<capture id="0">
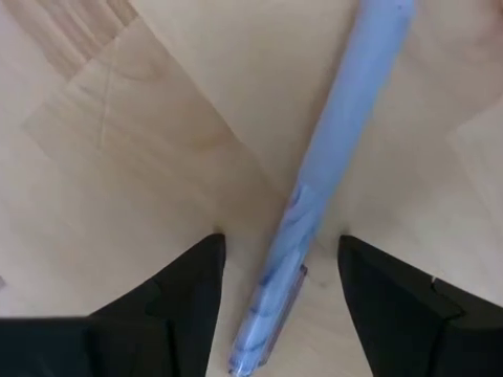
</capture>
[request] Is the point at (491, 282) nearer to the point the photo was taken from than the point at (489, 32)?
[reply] Nope
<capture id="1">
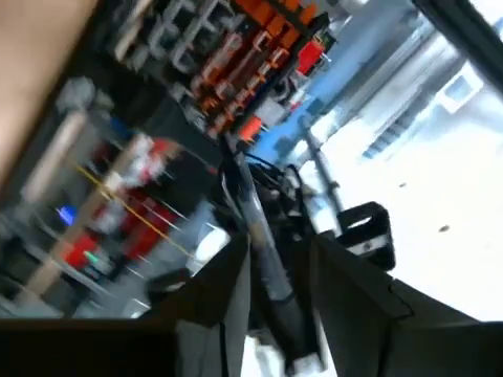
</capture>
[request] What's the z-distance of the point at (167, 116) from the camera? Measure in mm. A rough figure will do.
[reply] 508mm
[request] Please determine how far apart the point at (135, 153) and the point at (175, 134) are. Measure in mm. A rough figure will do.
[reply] 1867mm
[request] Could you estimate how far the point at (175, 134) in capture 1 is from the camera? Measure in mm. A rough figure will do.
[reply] 528mm
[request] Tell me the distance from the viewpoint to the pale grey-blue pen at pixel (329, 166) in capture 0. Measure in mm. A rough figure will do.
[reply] 92mm
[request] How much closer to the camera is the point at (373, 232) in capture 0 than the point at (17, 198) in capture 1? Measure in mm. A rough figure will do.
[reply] 501mm
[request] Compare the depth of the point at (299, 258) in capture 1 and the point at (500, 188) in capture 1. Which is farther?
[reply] The point at (500, 188) in capture 1
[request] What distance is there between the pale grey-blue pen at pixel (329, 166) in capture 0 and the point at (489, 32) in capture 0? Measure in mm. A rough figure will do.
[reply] 51mm
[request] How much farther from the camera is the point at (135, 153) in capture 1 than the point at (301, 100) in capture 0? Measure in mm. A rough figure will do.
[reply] 2175mm
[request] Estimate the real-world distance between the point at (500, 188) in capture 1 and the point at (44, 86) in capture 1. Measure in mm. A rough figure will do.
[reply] 3165mm
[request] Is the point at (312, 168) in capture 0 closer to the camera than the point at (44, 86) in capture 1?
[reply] Yep
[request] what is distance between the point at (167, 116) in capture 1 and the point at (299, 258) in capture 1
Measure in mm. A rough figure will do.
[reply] 358mm
